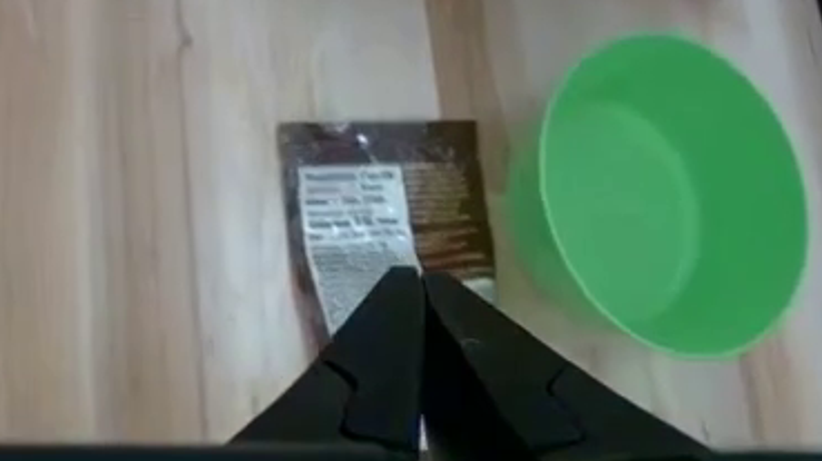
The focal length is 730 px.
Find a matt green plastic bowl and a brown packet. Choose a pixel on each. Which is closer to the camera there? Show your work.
Matt green plastic bowl: at (653, 188), depth ≈ 30.8 cm
Brown packet: at (386, 208), depth ≈ 26.8 cm
Comparison: 26.8 < 30.8
Closer to the camera: brown packet
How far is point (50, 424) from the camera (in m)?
0.218
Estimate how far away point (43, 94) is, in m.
0.239
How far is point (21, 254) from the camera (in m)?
0.226
